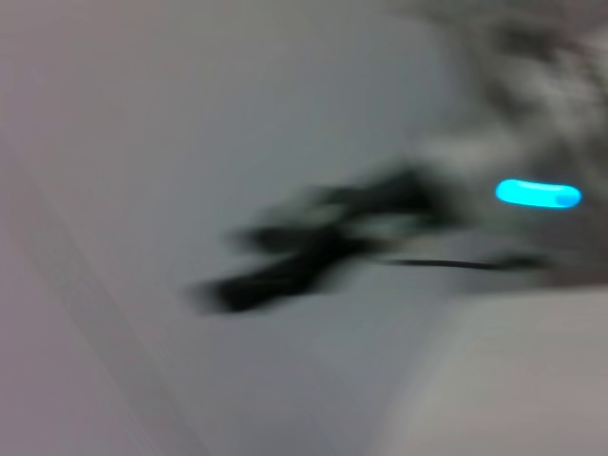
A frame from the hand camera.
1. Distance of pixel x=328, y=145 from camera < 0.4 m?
no
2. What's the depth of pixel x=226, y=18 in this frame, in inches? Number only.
23.9
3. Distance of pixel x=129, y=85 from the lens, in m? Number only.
0.508
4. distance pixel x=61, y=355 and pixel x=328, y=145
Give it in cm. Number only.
39.3
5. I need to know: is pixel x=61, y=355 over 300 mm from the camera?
yes
